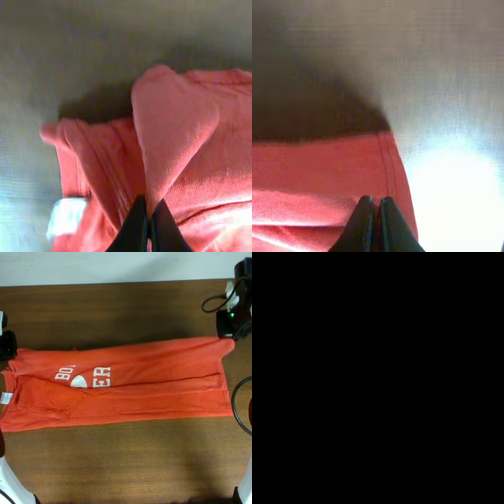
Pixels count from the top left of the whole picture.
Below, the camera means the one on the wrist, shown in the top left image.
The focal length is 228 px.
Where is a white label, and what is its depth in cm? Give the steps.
Pixel: (68, 214)
Edge pixels: (50, 213), (78, 224)
Size in the image = √((78 − 50)² + (224 − 213)²) = 30 px
Physical size ≈ 2.8 cm
Distance from the camera = focal length × physical size ÷ size in the image = 228 × 2.8 ÷ 30 = 21.3 cm
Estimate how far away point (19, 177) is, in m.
0.198
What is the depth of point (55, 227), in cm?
21.5
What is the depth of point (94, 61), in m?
0.187
